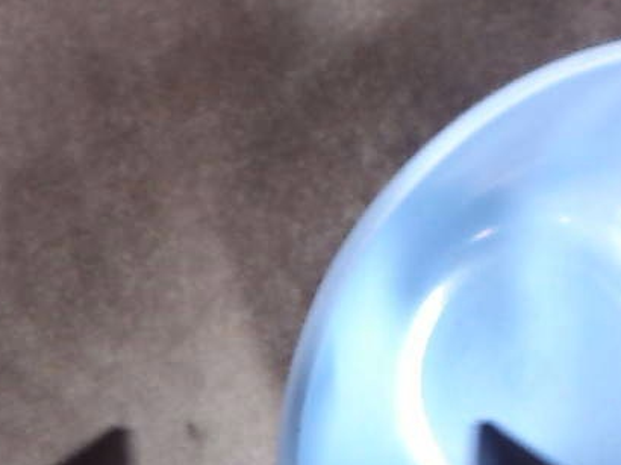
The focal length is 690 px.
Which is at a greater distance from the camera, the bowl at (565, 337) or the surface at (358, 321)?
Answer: The bowl at (565, 337)
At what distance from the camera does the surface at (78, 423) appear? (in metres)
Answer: 0.152 metres
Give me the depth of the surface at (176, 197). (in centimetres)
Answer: 15.4 centimetres
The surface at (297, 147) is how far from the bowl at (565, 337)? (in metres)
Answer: 0.075 metres
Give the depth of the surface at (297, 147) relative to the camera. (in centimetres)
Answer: 15.7 centimetres
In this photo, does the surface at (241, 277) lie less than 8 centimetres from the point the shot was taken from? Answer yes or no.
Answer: No
